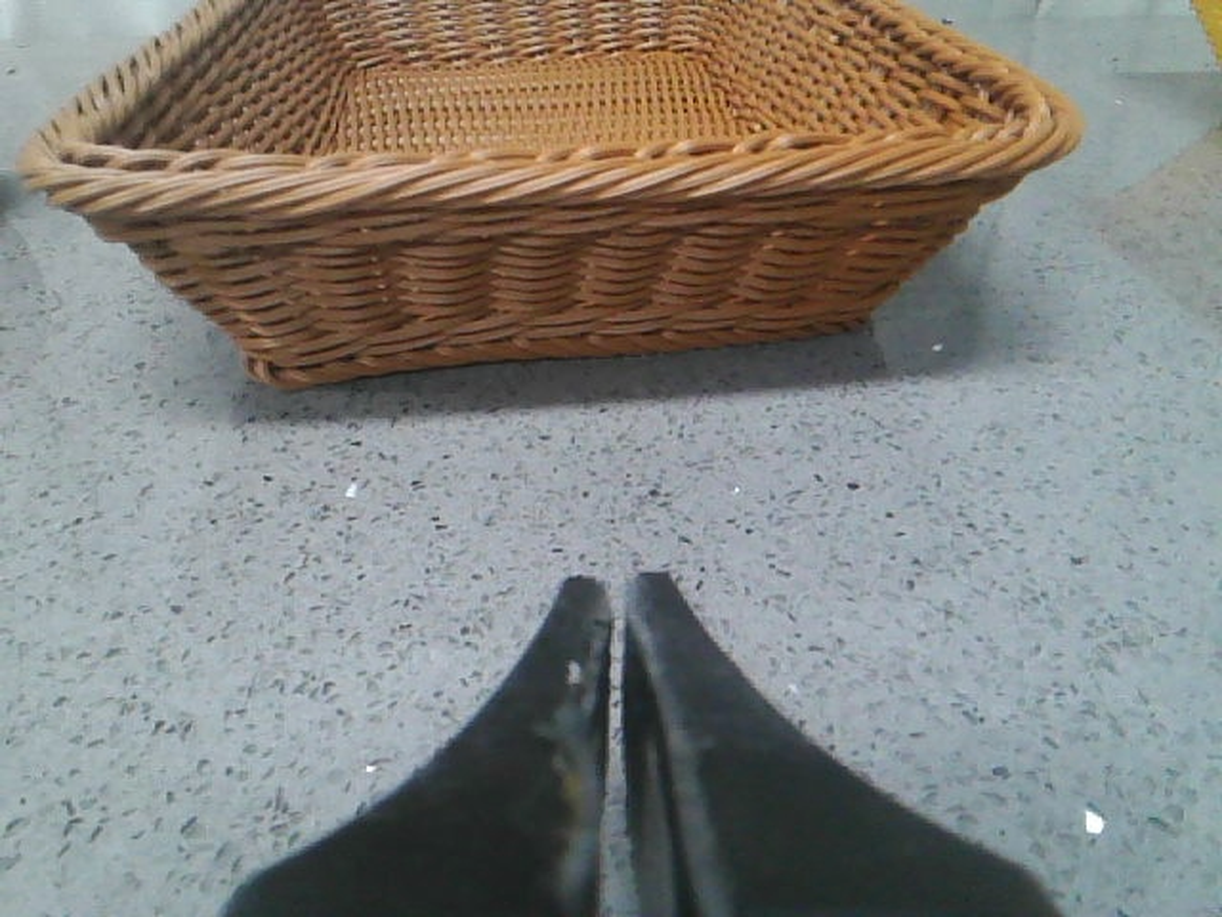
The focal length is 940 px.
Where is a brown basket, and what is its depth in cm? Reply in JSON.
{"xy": [556, 182], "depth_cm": 19.3}
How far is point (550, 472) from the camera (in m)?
0.219
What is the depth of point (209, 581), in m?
0.190
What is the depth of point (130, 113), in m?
0.241
